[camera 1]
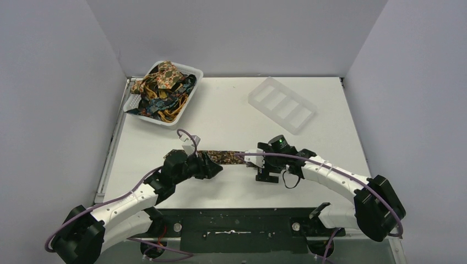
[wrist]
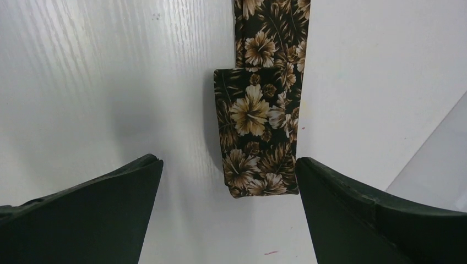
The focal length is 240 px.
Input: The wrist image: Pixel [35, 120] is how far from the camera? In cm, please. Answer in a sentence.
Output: The z-distance from the camera to pixel [35, 120] is 14.7 cm.
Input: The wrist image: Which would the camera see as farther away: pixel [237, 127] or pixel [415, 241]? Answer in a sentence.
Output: Of pixel [237, 127] and pixel [415, 241], the camera is farther from pixel [237, 127].
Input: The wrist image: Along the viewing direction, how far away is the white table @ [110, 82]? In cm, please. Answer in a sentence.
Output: The distance between the lens and the white table @ [110, 82] is 15.4 cm.
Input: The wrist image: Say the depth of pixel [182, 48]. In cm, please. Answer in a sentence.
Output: Along the camera's viewing axis, pixel [182, 48] is 16.1 cm out.
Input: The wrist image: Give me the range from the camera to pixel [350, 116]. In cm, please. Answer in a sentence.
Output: The z-distance from the camera to pixel [350, 116] is 22.5 cm.
